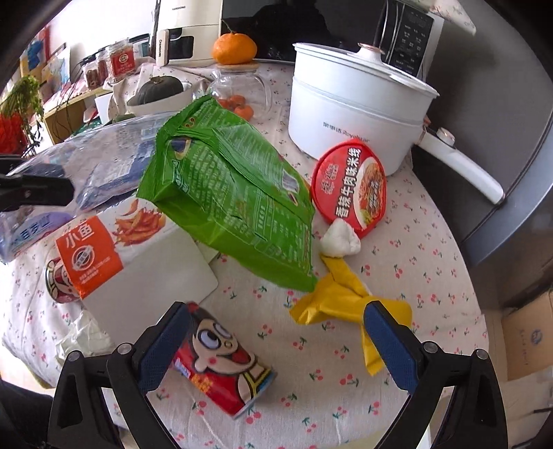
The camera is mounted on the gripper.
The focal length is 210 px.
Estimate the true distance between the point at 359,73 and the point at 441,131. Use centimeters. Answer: 18.4
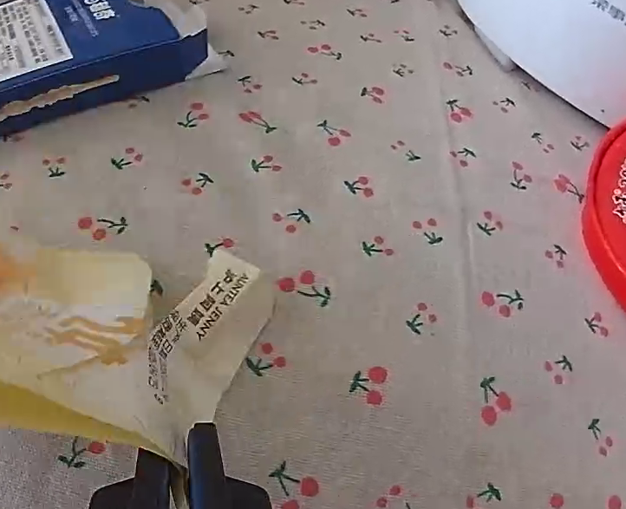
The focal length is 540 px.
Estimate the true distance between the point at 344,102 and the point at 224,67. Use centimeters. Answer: 6.1
